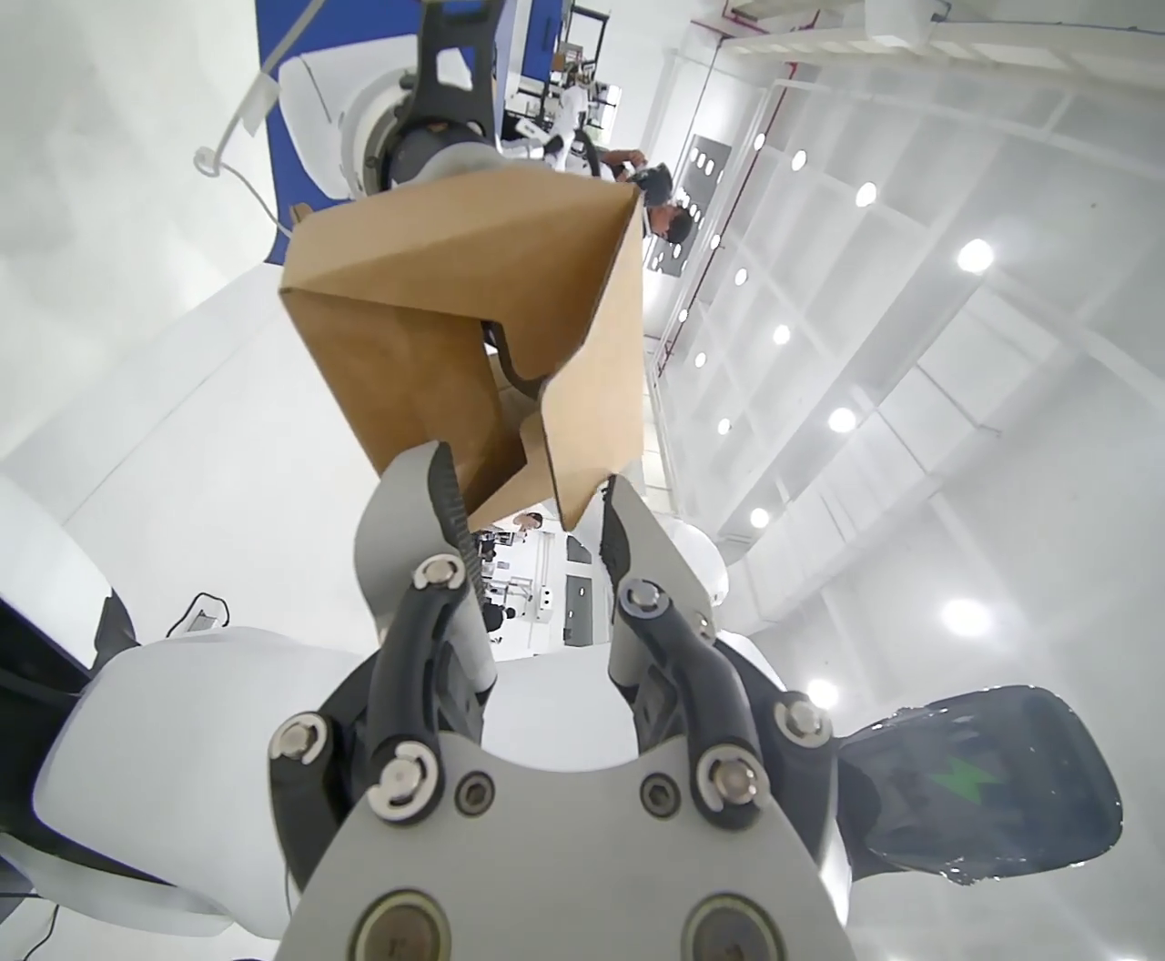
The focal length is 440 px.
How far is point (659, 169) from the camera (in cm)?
205.7
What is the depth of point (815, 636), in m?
5.204
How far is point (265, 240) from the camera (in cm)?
44.3
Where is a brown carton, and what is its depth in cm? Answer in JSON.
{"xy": [394, 281], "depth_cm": 8.9}
